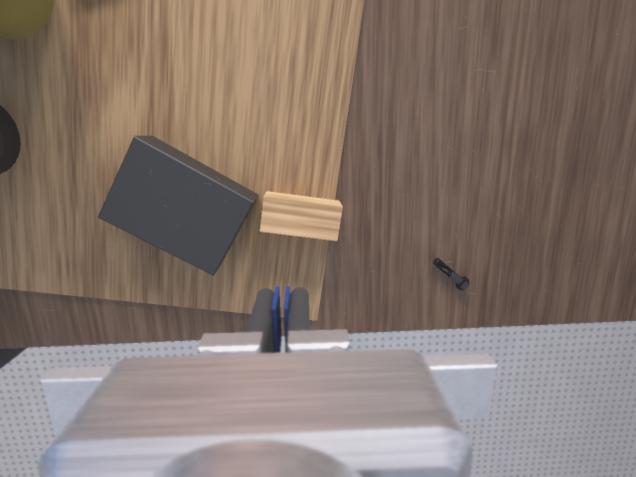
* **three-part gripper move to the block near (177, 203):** Left 69 mm, then up 27 mm, then forward 94 mm
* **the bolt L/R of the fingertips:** Right
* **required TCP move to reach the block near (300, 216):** Right 6 mm, then up 16 mm, then forward 101 mm
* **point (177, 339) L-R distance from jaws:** Left 90 mm
